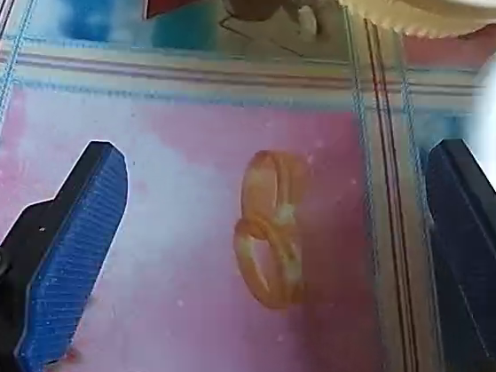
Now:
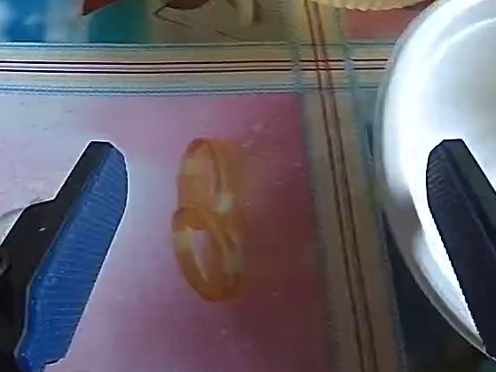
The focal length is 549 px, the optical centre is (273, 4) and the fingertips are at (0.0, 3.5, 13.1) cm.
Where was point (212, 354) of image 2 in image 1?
[268, 360]
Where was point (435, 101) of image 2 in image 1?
[493, 132]
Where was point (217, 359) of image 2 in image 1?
[273, 364]
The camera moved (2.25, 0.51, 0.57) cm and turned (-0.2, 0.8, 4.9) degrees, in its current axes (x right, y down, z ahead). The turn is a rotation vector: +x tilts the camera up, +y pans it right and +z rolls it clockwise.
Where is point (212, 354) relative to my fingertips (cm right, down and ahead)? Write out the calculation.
In image 1: (268, 360)
Lens distortion: too large to triangulate
Depth ≈ 12.9 cm
Right of the camera ≈ -1.7 cm
Down from the camera ≈ 9.7 cm
Offset = (right, down, depth) − fingertips = (-1.7, 9.7, 12.9) − (0.0, 3.5, 13.1) = (-1.7, 6.2, -0.2) cm
Between the fingers? no
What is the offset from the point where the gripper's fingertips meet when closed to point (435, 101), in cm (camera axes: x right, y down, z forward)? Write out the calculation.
In image 1: (493, 132)
Lens distortion: too large to triangulate
Depth ≈ 15.8 cm
Right of the camera ≈ 4.8 cm
Down from the camera ≈ 2.9 cm
Offset = (right, down, depth) − fingertips = (4.8, 2.9, 15.8) − (0.0, 3.5, 13.1) = (4.8, -0.6, 2.7) cm
Between the fingers? no
